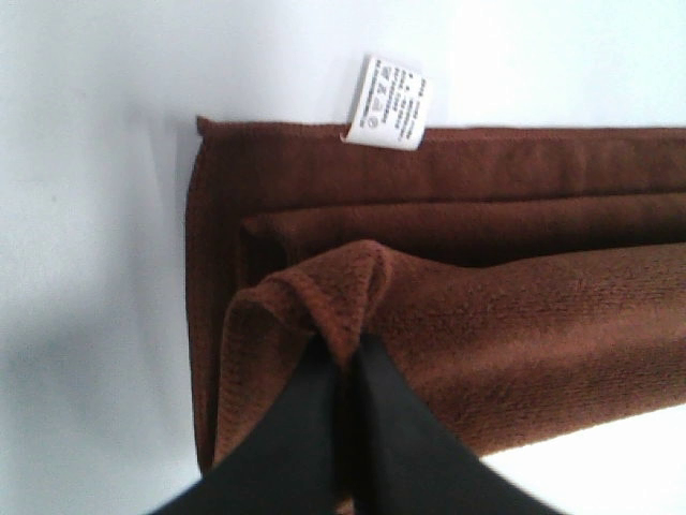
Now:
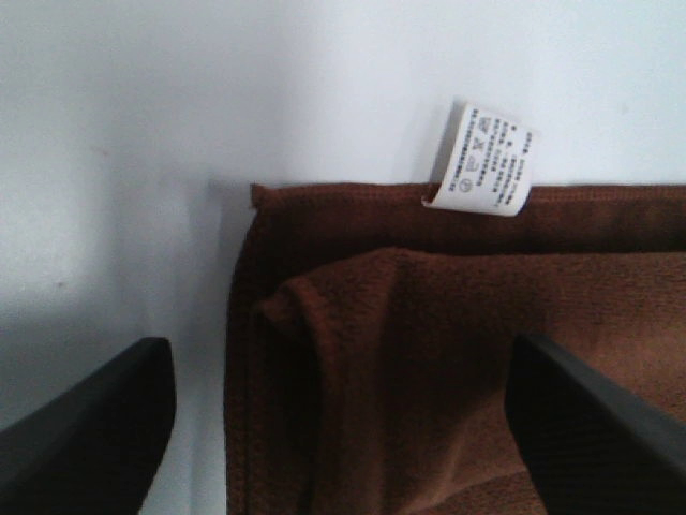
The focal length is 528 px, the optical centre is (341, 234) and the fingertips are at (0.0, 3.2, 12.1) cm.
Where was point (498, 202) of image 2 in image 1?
[401, 136]
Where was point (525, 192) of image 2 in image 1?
[422, 128]
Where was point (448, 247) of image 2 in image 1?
[366, 178]
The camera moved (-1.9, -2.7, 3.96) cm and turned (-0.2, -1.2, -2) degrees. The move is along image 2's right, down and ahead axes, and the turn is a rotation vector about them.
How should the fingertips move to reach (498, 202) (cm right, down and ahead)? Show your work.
Same point in image 1: (401, 136)
Lens distortion: small
Corrected for the turn = (401, 136) rotated by (0.2, 1.2, 2) degrees = (416, 136)
Parallax in x = 416 − 498 = -82 px
Pixels from centre = 416 − 341 = 75 px
Depth = (focal length × move right − pixels from centre × move ahead) ÷ parallax = (528 × (-1.9) − 75 × 3.96) ÷ (-82) = (-1003.2 − 297) ÷ (-82) = -1300.2 ÷ (-82) = 15.9 cm
Right of the camera = (x − centre x) × depth ÷ focal length = (498 − 341) × 15.9 ÷ 528 = 4.7 cm
Down from the camera = (y − centre y) × depth ÷ focal length = (202 − 234) × 15.9 ÷ 528 = -1.0 cm
Offset = (right, down, depth) − fingertips = (4.7, -1.0, 15.9) − (0.0, 3.2, 12.1) = (4.7, -4.2, 3.8) cm
Between the fingers? no
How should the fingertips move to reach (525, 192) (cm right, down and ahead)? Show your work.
Same point in image 1: (422, 128)
Lens distortion: small
Corrected for the turn = (422, 128) rotated by (0.2, 1.2, 2) degrees = (437, 129)
Parallax in x = 437 − 525 = -88 px
Pixels from centre = 437 − 341 = 96 px
Depth = (focal length × move right − pixels from centre × move ahead) ÷ parallax = (528 × (-1.9) − 96 × 3.96) ÷ (-88) = (-1003.2 − 380.16) ÷ (-88) = -1383.36 ÷ (-88) = 15.7 cm
Right of the camera = (x − centre x) × depth ÷ focal length = (525 − 341) × 15.7 ÷ 528 = 5.5 cm
Down from the camera = (y − centre y) × depth ÷ focal length = (192 − 234) × 15.7 ÷ 528 = -1.2 cm
Offset = (right, down, depth) − fingertips = (5.5, -1.2, 15.7) − (0.0, 3.2, 12.1) = (5.5, -4.4, 3.6) cm
Between the fingers? no
